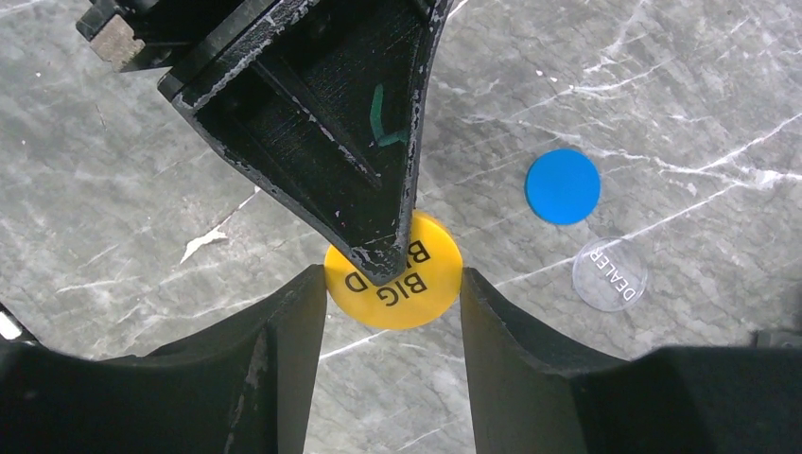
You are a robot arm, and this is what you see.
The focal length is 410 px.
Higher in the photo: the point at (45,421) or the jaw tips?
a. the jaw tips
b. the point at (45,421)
a

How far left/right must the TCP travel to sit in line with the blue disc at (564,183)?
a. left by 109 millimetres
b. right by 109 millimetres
b

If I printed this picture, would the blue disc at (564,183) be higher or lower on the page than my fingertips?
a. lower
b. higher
b

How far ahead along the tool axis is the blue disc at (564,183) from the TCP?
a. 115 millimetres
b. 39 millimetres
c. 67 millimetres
a

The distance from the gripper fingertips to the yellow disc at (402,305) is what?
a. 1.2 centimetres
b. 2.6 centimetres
a

